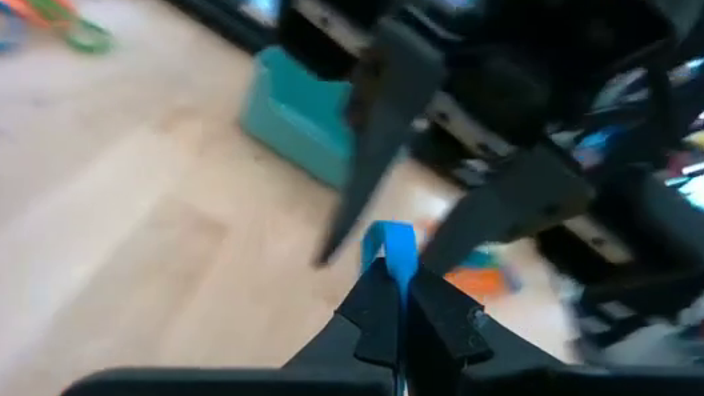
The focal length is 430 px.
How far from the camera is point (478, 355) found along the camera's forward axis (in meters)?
0.060

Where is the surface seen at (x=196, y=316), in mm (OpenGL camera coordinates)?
(-84, -64, -232)

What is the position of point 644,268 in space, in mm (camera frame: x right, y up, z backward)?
(112, -27, -164)

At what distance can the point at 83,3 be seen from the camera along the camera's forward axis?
0.396 meters

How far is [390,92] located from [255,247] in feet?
0.596

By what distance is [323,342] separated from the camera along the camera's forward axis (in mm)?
64

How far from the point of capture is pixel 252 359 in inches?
9.16

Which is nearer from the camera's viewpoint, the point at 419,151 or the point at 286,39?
the point at 286,39

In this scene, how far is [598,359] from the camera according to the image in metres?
0.435

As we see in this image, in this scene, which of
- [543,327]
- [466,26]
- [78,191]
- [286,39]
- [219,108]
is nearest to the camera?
[466,26]

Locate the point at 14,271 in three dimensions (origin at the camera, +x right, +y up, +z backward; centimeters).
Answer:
(-15.6, -3.4, -19.7)

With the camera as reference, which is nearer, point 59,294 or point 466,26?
point 466,26

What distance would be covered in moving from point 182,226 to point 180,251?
21mm

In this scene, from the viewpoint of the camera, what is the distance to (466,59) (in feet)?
0.513

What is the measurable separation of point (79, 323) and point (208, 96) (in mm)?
254

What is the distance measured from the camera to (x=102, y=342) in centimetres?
19.6

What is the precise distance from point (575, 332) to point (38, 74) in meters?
0.549

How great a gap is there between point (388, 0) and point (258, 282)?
18.7 centimetres

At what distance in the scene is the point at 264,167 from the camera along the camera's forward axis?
14.55 inches

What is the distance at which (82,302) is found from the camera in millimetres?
204

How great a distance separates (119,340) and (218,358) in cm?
4.8

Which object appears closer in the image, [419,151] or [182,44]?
[182,44]

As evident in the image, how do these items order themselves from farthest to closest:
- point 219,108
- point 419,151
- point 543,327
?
point 419,151 → point 543,327 → point 219,108
